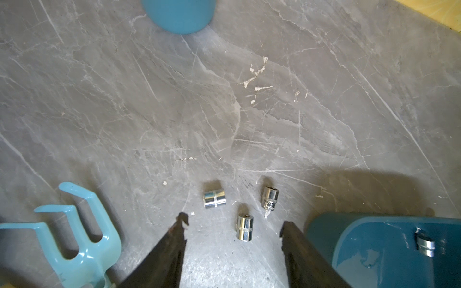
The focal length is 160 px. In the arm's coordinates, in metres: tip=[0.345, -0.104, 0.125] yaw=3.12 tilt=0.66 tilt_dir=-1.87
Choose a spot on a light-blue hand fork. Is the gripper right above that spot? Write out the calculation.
Light-blue hand fork: at (79, 271)
Spot straight below the gripper: (214, 199)
Gap right in the image ≈ -0.137 m
Gap up in the image ≈ -0.065 m
Image right, in the arm's axes = (cos(yaw), sin(yaw)) = (cos(3.12), sin(3.12)) = (-1.000, 0.022)
Image up, in the arm's axes = (-sin(yaw), cos(yaw)) = (-0.022, -1.000)
Move = gap right · image right + gap up · image up = -0.137 · (-1.000, 0.022) + (-0.065) · (-0.022, -1.000) = (0.138, 0.062) m
Target = tip + move = (0.345, -0.104) + (0.138, 0.062) = (0.483, -0.042) m
Distance to move = √(0.138² + 0.062²) = 0.151 m
Lined up (within 0.02 m)? 0.151 ≥ 0.02, so no
